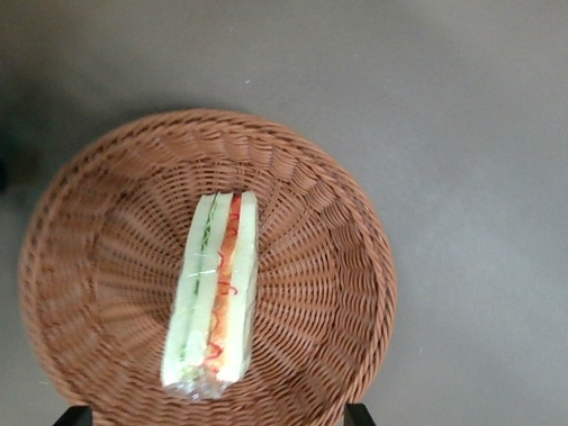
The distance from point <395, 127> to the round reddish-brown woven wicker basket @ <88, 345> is 32.0 centimetres.
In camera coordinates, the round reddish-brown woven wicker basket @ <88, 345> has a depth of 36.6 centimetres.
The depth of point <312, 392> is 36.7 centimetres.
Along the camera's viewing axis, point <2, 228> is 37.7 centimetres out.
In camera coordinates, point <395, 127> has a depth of 36.9 centimetres.
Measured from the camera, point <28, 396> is 40.1 centimetres away.
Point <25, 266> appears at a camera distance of 32.9 centimetres.
